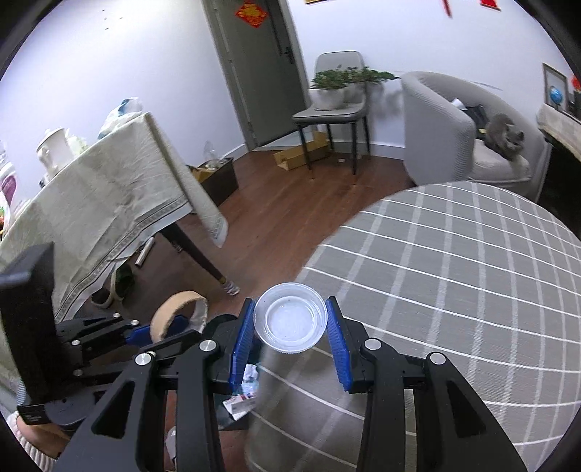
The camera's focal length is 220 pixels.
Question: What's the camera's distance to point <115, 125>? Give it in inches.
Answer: Close to 17.1 in.

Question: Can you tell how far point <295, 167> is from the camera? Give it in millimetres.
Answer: It's 1610 mm away.

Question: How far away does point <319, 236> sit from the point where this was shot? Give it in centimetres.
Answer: It's about 101.0 cm away.

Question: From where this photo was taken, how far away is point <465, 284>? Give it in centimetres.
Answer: The camera is 14.8 cm from point <465, 284>.

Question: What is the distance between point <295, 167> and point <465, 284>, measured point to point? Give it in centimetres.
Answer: My estimate is 159.0 cm.

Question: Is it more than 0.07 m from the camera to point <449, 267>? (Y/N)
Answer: Y.

